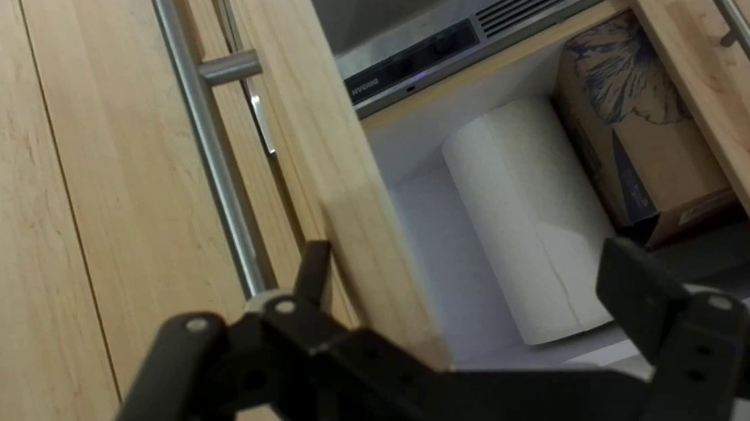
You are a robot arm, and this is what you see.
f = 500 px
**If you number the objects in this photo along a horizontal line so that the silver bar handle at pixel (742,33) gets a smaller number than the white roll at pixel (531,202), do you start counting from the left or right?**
right

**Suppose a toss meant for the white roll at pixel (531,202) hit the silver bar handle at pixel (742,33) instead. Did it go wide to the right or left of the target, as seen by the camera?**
right

